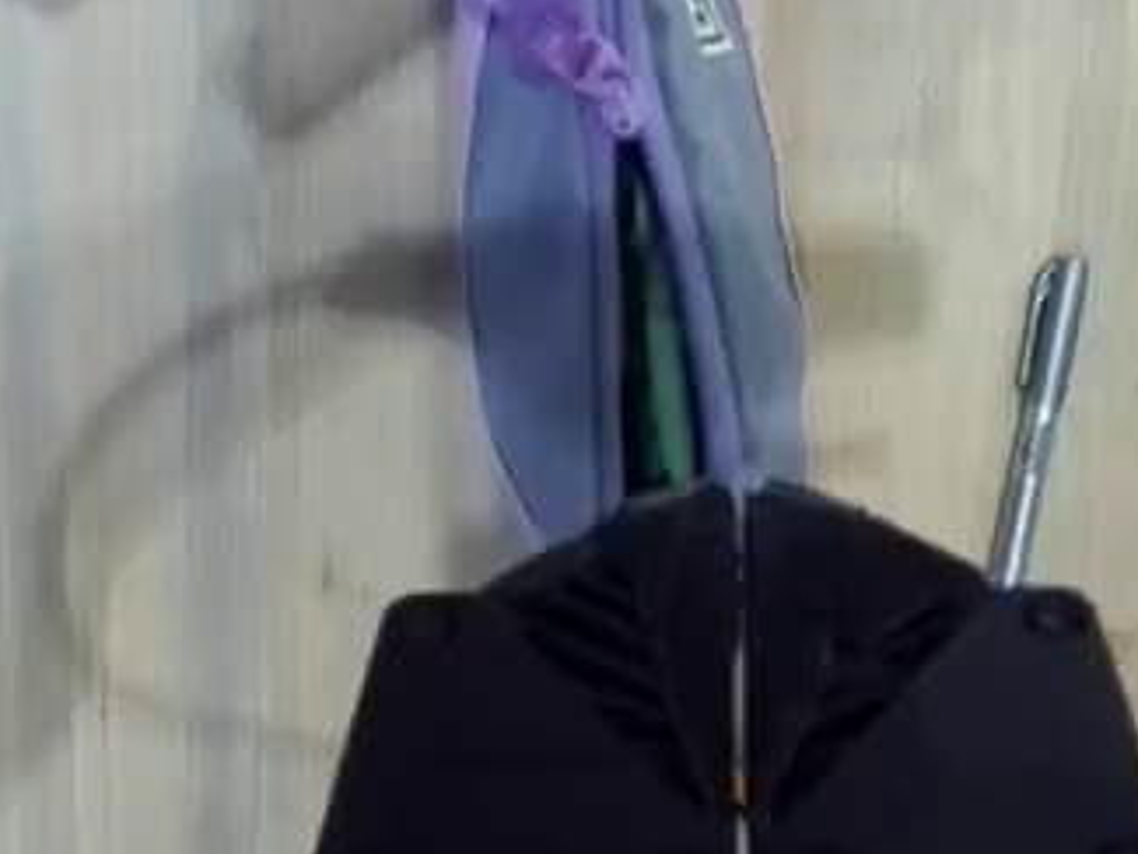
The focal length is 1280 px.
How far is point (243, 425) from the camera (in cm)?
36.5
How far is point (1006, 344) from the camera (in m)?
0.392
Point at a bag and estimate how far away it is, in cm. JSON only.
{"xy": [632, 292], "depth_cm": 27.9}
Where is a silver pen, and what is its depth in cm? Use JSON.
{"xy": [1059, 281], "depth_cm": 38.3}
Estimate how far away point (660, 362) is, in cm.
28.1
